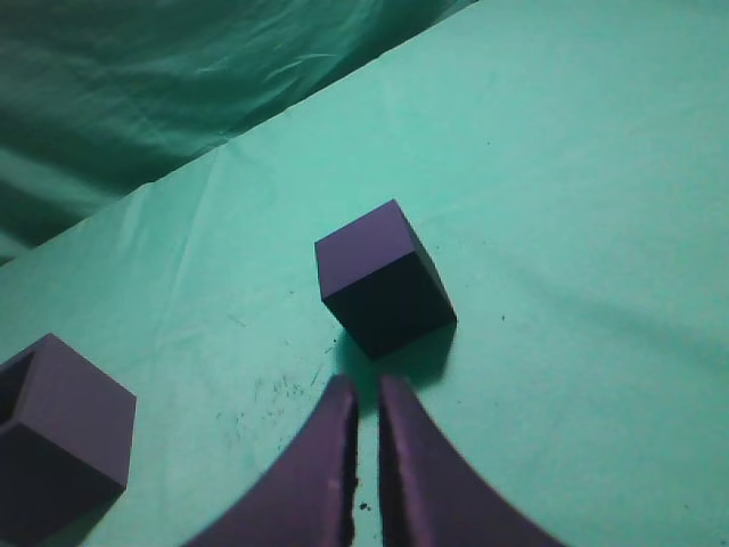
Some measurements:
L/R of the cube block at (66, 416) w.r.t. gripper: left
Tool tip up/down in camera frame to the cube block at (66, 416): down
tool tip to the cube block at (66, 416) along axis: 6.1 in
